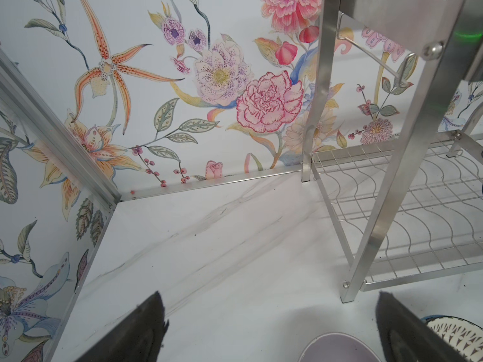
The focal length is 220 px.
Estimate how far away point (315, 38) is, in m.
0.425
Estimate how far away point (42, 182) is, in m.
0.421
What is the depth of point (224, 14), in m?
0.377
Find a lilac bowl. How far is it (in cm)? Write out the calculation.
Pixel: (338, 359)
Edges: (299, 356), (377, 356)
Span in the image = 377 − 299 = 78 px
Physical span ≈ 9.4 cm
Distance = focal length × physical span ÷ span in the image = 220 × 9.4 ÷ 78 = 26.5 cm
